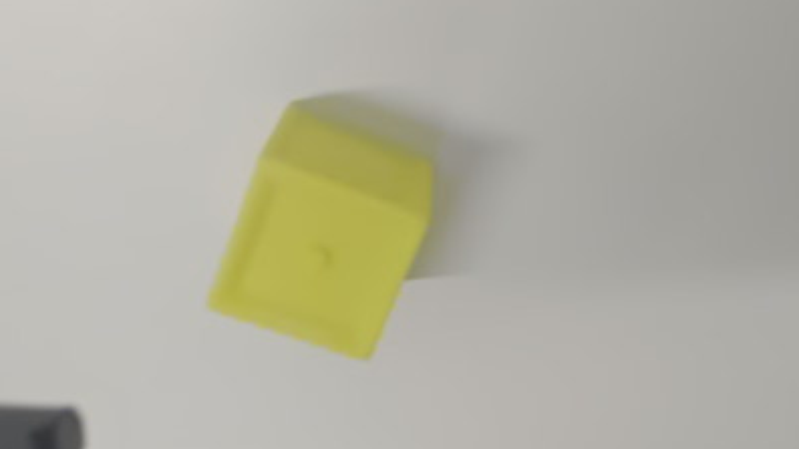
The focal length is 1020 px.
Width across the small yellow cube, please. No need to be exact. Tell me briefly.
Close to 5 centimetres.

